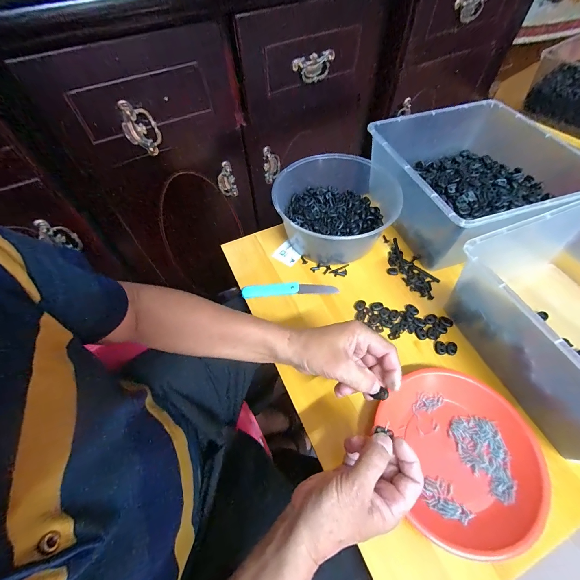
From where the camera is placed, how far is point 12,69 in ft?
1.179

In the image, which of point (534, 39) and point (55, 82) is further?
point (534, 39)

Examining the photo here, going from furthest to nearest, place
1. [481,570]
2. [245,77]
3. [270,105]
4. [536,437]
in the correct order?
[270,105] > [245,77] > [536,437] > [481,570]

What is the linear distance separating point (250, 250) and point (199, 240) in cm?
17.4

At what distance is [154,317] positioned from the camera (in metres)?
0.355

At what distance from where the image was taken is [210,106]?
51.5 cm

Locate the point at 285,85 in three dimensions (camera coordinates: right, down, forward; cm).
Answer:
(-0.8, -39.3, 54.4)

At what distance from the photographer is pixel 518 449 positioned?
0.354 metres

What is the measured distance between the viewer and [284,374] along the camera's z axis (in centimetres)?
41.3

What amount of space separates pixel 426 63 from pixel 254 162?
0.449 m

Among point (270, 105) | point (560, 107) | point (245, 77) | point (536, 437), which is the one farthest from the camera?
point (560, 107)

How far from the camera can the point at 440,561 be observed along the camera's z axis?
32.7 centimetres

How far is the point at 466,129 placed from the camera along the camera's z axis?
62.8 centimetres

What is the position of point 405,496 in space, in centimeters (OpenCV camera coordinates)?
(10.8, 19.4, 26.4)

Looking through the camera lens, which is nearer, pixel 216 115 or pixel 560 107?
pixel 216 115

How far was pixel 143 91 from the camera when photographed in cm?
44.0

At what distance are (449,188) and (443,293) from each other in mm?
212

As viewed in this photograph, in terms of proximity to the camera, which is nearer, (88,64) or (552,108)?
(88,64)

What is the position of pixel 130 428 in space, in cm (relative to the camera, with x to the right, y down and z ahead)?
(-18.5, 16.0, 32.7)

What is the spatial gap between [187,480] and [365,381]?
26.1cm

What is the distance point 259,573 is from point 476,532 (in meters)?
0.241

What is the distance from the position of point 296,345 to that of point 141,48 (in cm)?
47.5

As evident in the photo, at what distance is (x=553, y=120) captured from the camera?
791 mm
